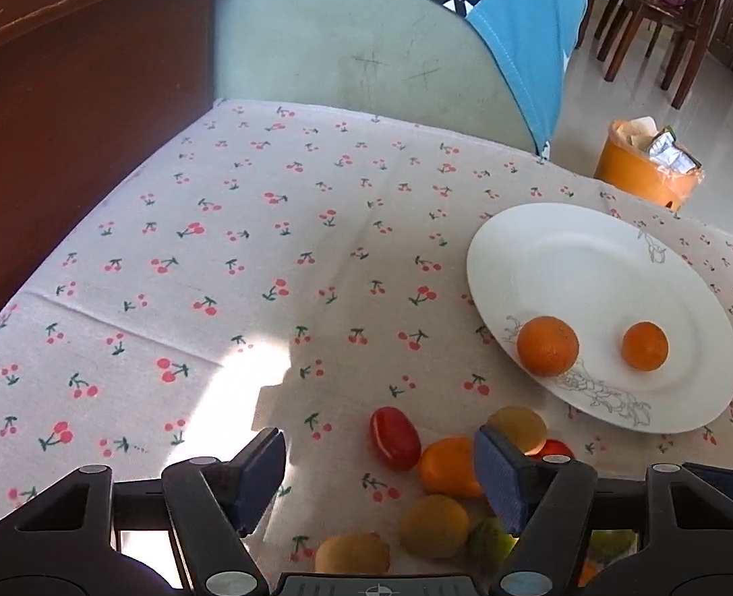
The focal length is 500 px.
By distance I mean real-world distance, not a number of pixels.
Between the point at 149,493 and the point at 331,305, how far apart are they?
200mm

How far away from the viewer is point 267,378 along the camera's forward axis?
0.244m

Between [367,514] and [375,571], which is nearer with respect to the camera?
[375,571]

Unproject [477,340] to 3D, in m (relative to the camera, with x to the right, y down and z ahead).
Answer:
(0.063, 0.024, 0.283)

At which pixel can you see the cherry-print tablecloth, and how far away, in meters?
(218, 268), 0.292 meters

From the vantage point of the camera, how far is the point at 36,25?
0.198m

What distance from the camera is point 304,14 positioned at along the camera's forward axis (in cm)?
39.7

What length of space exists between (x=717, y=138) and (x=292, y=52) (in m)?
2.127

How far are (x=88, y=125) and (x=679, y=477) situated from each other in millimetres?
361

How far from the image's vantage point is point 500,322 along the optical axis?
0.279m

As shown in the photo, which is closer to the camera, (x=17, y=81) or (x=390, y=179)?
(x=17, y=81)

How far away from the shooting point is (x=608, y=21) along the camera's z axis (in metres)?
2.430

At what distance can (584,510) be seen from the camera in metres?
0.076

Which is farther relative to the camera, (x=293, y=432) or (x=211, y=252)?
(x=211, y=252)

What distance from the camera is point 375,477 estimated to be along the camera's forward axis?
21.6cm

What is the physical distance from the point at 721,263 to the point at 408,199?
30.1cm

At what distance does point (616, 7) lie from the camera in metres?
2.384

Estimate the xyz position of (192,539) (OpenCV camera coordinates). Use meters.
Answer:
(-0.028, 0.038, 0.071)
